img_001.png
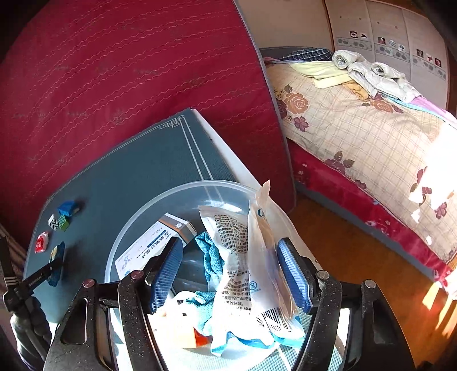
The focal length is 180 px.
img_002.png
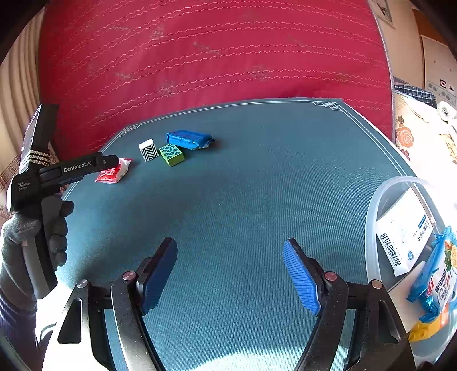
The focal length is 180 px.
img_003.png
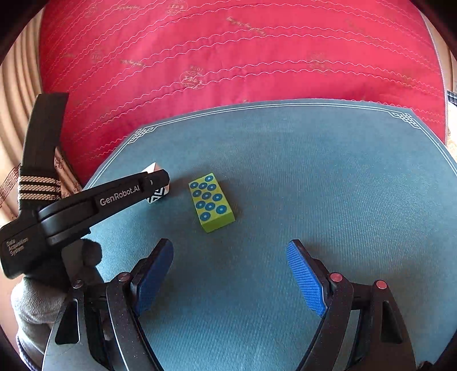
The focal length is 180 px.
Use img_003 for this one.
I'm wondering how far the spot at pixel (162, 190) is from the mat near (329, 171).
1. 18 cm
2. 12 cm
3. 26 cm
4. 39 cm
1
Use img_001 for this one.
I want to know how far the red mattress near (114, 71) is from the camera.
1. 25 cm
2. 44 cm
2
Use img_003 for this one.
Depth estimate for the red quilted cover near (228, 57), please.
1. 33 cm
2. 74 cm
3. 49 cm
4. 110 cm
1
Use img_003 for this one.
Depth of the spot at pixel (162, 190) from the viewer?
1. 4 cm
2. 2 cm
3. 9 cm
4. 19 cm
4
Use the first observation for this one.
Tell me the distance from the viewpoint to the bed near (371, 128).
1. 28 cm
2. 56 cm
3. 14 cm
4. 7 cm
2
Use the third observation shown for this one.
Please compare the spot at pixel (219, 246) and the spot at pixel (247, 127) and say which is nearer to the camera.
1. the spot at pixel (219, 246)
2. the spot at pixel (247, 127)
1
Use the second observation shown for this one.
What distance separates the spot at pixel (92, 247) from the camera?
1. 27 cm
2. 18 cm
2
